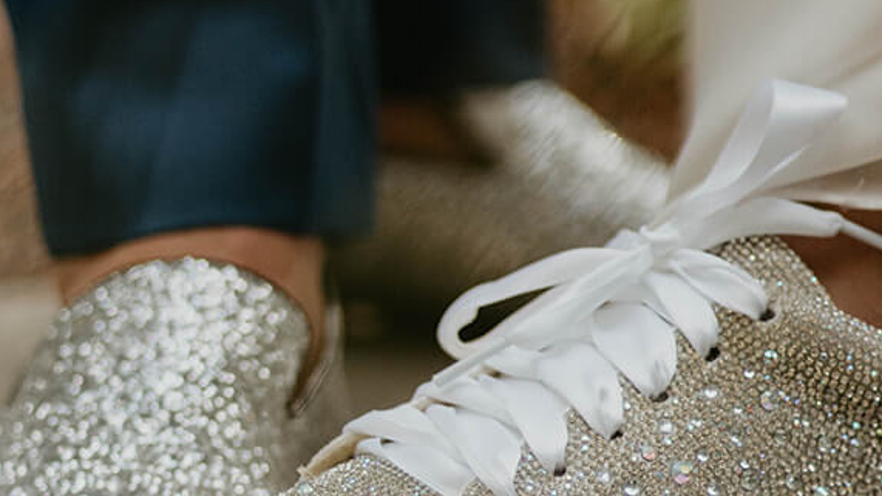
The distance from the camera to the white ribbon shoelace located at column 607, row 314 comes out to 33.7 inches.
